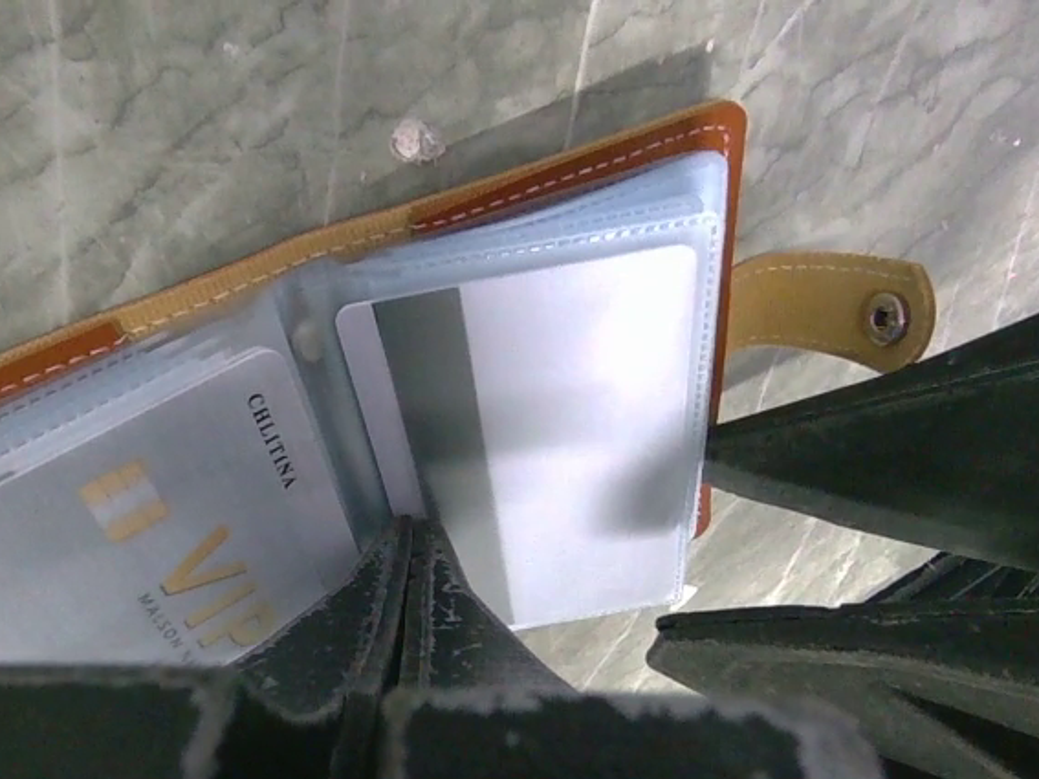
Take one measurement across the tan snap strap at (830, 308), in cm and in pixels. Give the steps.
Physical span ~ 2.0 cm
Edge pixels: (830, 354), (831, 253)
Span in pixels = sqrt((831 - 830)**2 + (354 - 253)**2) = 101 px
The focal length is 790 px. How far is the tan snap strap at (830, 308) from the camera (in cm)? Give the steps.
Depth = focal length * physical span / span in pixels = 790 * 2.0 / 101 = 15.6 cm
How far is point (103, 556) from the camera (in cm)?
10.7
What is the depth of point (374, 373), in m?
0.12
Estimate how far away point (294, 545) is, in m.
0.12
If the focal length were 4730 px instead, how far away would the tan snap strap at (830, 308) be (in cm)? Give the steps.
Depth = focal length * physical span / span in pixels = 4730 * 2.0 / 101 = 93.7 cm
